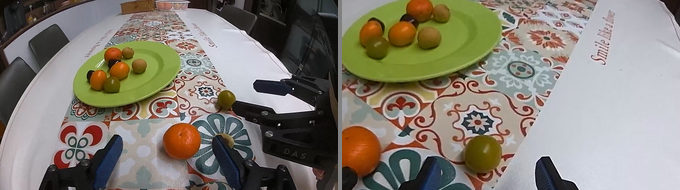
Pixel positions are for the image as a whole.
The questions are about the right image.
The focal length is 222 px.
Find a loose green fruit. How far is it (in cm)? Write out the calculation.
Pixel: (482, 152)
Edges: (468, 141), (496, 168)
Apparent size = √((496 - 468)² + (168 - 141)²) = 39 px
Physical size ≈ 2.8 cm
Distance = focal length · physical size / apparent size = 222 · 2.8 / 39 = 15.9 cm
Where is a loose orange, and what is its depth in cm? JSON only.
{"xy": [356, 149], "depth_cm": 13.3}
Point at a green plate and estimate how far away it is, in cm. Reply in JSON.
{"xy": [471, 27], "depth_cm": 29.3}
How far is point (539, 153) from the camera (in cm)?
17.9
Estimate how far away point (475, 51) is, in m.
0.238
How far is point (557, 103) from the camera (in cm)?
21.9
